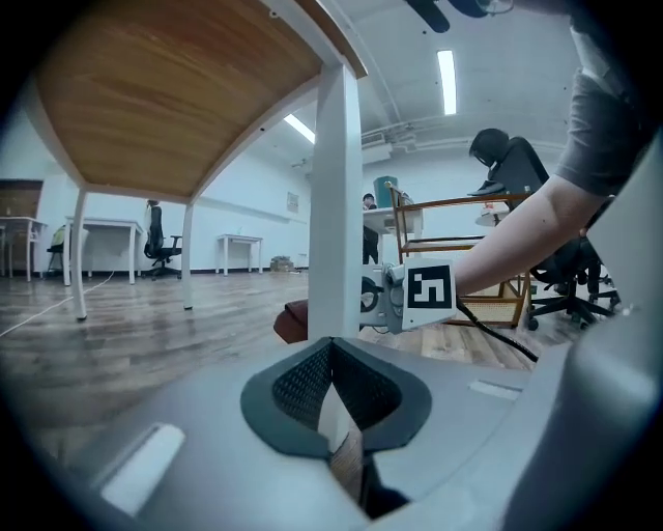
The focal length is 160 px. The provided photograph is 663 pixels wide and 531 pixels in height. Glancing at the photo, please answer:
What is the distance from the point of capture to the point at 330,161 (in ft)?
0.531

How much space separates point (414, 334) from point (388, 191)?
3.546ft

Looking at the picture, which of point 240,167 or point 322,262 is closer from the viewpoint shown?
point 322,262

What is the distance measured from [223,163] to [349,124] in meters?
0.527

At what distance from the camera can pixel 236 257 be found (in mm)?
3166

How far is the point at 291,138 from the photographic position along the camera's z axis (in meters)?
3.195

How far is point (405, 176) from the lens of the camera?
10.771ft

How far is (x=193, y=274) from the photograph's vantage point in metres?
2.353

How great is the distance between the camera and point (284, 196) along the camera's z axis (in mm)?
4063

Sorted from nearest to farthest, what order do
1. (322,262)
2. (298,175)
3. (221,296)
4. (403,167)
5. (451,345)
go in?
(322,262), (451,345), (221,296), (403,167), (298,175)

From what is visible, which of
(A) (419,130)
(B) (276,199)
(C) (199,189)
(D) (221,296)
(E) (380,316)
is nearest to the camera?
(E) (380,316)

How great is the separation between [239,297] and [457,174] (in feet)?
14.696

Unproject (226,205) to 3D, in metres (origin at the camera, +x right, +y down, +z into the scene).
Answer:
(-2.202, -1.230, 2.844)

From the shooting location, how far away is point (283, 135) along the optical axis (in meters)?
3.051

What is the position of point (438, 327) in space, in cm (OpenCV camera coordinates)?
(56.3, 33.0, 68.8)

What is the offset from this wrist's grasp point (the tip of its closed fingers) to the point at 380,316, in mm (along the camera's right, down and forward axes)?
(66, 24, 108)

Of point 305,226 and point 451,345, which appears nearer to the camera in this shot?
point 451,345

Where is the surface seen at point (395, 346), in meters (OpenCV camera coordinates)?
(0.255, 0.328, 0.550)

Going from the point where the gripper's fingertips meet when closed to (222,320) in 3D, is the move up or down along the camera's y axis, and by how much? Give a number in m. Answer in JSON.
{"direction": "down", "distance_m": 0.250}

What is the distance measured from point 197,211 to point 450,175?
5305mm

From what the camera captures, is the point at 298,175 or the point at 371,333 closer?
the point at 371,333

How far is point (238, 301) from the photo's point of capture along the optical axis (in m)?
1.085

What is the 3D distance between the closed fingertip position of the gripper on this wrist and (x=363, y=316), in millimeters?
125

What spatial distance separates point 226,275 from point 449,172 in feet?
16.678

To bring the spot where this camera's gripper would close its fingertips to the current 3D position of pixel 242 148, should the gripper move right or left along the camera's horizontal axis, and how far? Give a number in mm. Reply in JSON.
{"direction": "left", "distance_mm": 277}

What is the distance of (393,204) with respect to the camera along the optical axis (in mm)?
740

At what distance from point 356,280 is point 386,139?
163.78 inches
